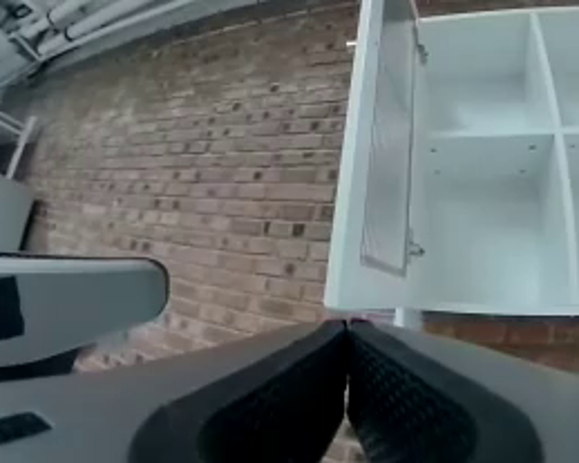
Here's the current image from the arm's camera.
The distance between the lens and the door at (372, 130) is 362 mm.
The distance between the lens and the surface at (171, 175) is 1354 mm.
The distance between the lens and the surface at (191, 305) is 1169 mm.
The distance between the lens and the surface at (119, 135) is 1617 mm.
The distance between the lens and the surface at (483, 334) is 741 mm.
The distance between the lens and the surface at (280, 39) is 1268 mm.
